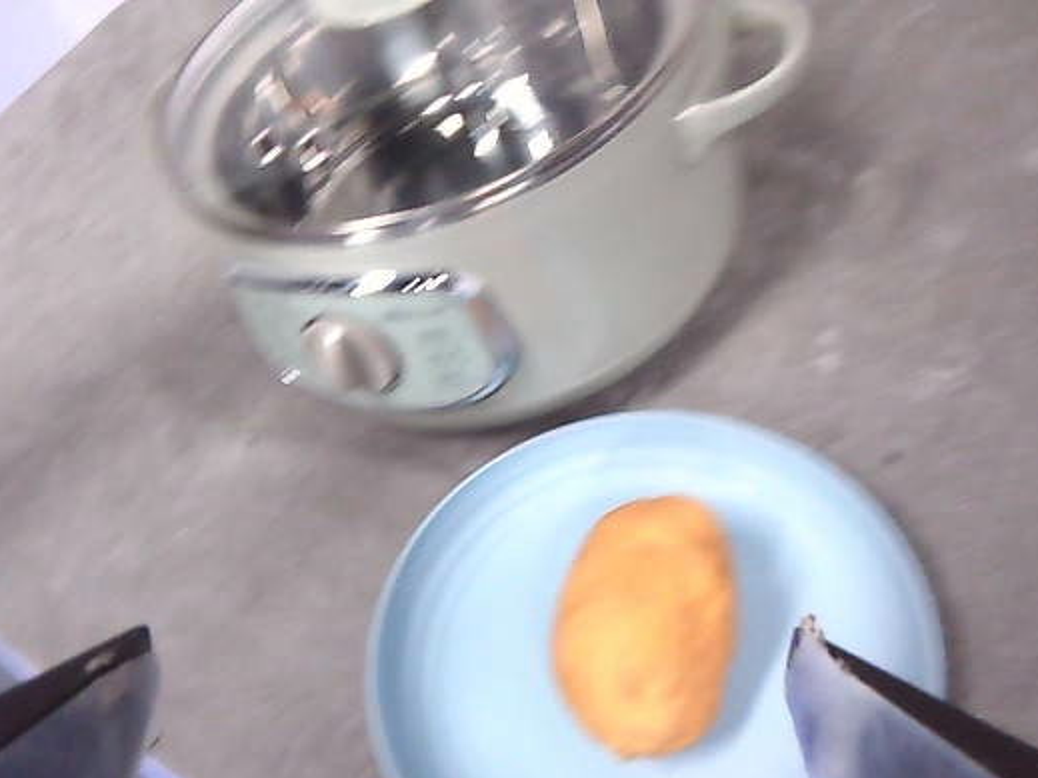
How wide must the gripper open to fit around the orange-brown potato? 2.3 in
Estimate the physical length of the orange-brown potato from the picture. 3.4 in
